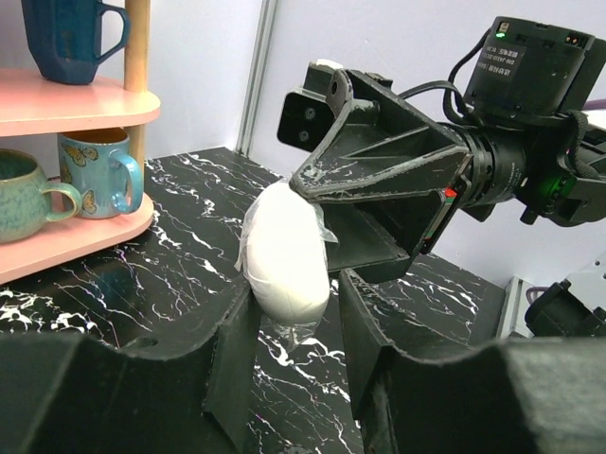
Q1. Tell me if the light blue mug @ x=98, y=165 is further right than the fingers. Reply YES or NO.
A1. NO

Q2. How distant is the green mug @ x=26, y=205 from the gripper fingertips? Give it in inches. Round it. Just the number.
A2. 16

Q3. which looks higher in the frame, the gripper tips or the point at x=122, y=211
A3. the point at x=122, y=211

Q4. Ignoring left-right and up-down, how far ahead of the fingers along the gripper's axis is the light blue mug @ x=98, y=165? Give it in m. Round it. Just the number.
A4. 0.29

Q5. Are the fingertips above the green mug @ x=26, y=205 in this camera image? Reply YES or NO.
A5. NO

